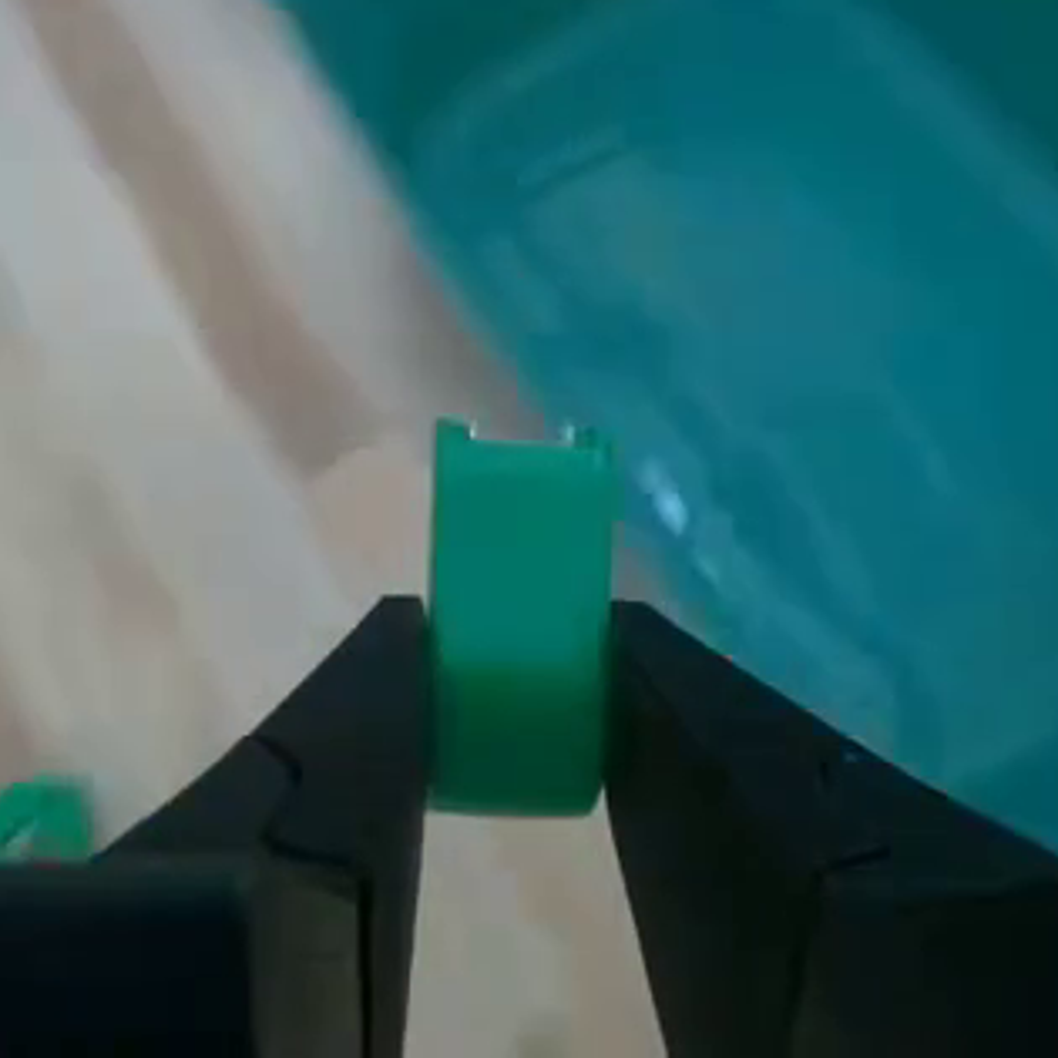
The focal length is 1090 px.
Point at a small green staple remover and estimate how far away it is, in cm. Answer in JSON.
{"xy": [518, 623], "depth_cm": 9.9}
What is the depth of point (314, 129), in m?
0.340
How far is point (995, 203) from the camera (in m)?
0.299
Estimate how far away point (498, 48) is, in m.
0.325
